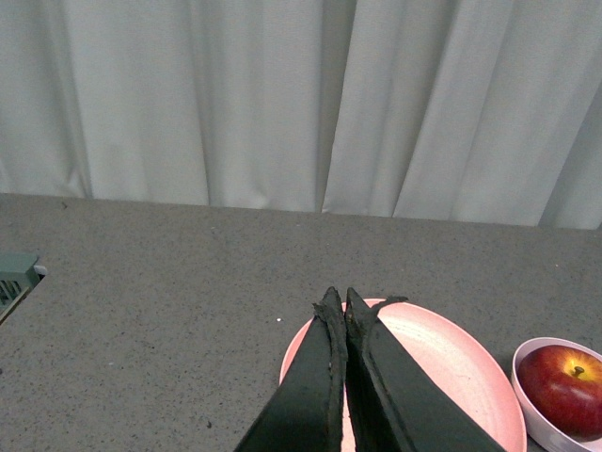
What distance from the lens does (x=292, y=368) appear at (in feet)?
0.23

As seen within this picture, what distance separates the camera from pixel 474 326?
472 millimetres

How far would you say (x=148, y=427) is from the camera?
1.124 ft

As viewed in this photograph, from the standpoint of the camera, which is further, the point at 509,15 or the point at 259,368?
the point at 509,15

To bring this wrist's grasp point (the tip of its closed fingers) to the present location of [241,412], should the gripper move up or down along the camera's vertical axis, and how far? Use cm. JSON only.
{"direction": "down", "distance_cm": 15.6}

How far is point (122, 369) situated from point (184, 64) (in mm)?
413

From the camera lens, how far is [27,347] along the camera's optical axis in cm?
40.9

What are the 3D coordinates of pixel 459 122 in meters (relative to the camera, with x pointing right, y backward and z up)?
(0.243, -0.571, 0.166)

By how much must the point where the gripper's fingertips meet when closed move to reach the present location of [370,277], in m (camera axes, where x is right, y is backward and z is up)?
(0.090, -0.436, -0.047)

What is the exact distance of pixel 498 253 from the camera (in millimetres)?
607

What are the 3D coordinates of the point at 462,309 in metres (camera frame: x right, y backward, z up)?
(0.215, -0.496, -0.103)

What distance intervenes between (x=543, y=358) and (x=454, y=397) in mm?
93

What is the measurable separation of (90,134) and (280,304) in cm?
42.2

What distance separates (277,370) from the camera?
0.40 metres

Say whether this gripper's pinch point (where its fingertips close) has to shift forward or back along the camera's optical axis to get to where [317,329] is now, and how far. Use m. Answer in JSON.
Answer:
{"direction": "back", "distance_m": 0.021}

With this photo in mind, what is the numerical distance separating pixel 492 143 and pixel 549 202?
18.8 centimetres

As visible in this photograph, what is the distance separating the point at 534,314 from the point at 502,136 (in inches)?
11.05

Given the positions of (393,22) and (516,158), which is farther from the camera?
(516,158)

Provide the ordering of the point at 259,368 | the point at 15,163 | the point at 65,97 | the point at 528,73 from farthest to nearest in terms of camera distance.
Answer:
the point at 15,163
the point at 65,97
the point at 528,73
the point at 259,368

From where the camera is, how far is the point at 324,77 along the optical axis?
55.3cm

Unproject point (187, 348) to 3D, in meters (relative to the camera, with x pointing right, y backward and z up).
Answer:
(-0.125, -0.417, -0.130)

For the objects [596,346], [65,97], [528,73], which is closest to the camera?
[596,346]

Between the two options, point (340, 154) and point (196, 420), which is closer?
point (196, 420)

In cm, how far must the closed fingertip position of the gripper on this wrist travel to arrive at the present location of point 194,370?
34.2

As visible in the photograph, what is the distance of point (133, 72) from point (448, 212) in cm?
56.5

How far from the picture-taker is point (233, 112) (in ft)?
1.92

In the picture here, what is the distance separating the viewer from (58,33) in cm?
53.1
